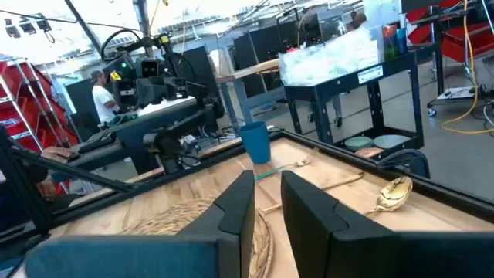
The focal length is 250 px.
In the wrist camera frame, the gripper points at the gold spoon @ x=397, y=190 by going down.
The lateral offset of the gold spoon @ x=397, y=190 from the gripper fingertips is 22.5 centimetres right.
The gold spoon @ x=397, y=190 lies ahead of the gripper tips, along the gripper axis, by 23.7 centimetres.
